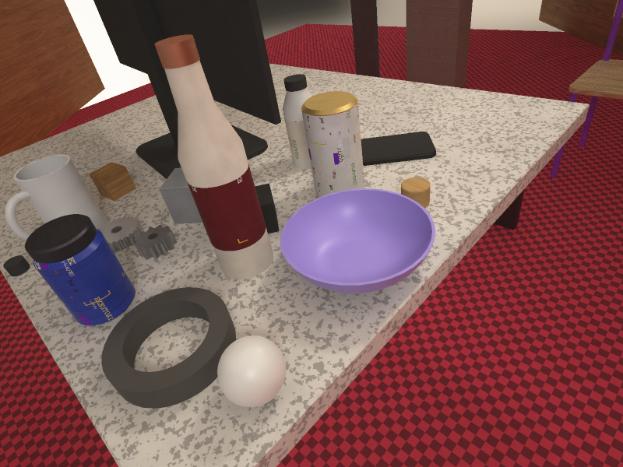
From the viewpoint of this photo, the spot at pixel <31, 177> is 51.1 centimetres away.
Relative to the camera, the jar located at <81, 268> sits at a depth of 36.2 centimetres.
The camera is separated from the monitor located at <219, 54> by 46.7 centimetres.
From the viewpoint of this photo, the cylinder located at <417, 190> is 46.2 centimetres away.
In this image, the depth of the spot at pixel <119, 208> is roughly 59.0 centimetres.
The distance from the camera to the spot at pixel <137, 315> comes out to 37.5 centimetres.
